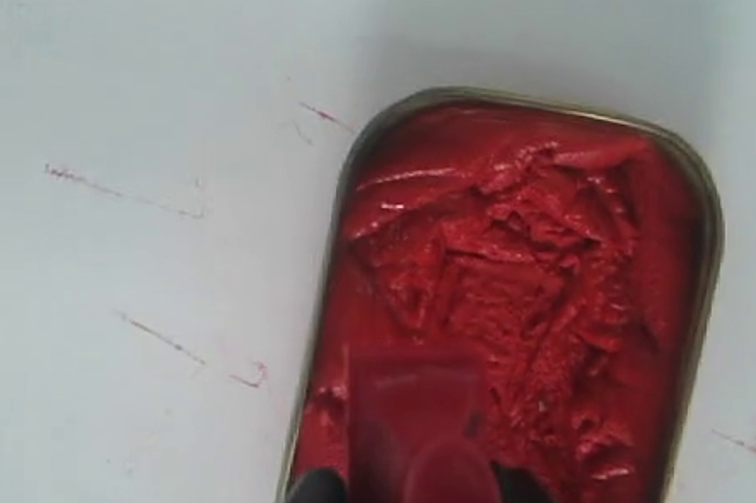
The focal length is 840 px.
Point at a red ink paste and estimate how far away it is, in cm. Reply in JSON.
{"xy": [529, 234], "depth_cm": 19.2}
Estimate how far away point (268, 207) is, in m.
0.208
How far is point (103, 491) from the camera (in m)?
0.215
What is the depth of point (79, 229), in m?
0.213
